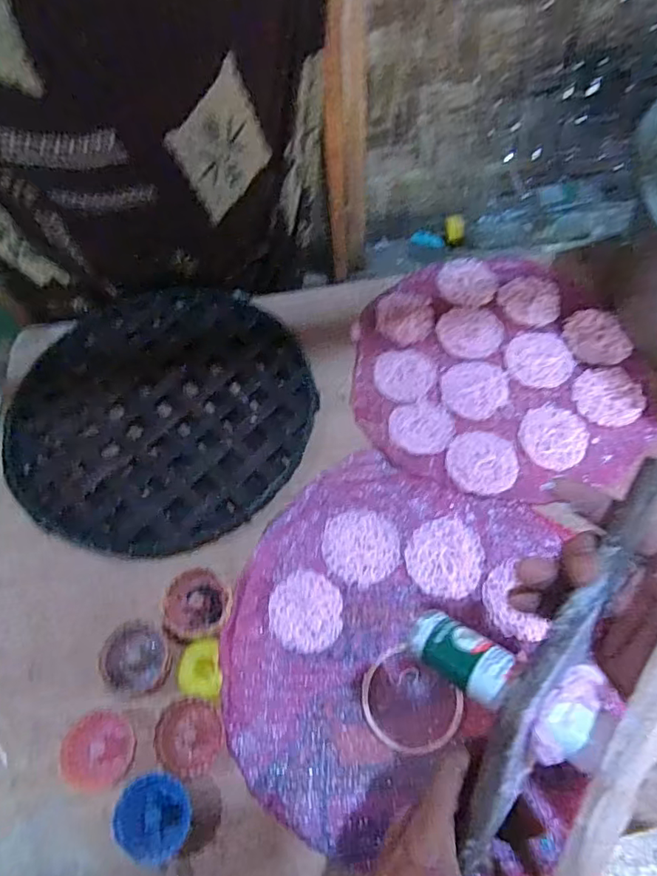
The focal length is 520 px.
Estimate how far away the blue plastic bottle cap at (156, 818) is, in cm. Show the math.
Opposite edges: (153, 771), (153, 866)
Real span ≈ 7.8 cm
Apparent span = 866 − 771 = 95 px
Depth = focal length × real span / apparent span = 520 × 7.8 / 95 = 42.7 cm
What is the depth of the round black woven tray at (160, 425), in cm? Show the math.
Opposite edges: (2, 421), (315, 421)
Real span ≈ 36.8 cm
Apparent span = 315 − 2 = 313 px
Depth = focal length × real span / apparent span = 520 × 36.8 / 313 = 61.1 cm
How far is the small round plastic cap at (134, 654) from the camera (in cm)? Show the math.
Opposite edges: (134, 620), (134, 697)
Real span ≈ 7.1 cm
Apparent span = 697 − 620 = 77 px
Depth = focal length × real span / apparent span = 520 × 7.1 / 77 = 47.9 cm
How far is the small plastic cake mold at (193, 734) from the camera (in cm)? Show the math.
Opposite edges: (189, 697), (189, 780)
Real span ≈ 7.2 cm
Apparent span = 780 − 697 = 83 px
Depth = focal length × real span / apparent span = 520 × 7.2 / 83 = 45.1 cm
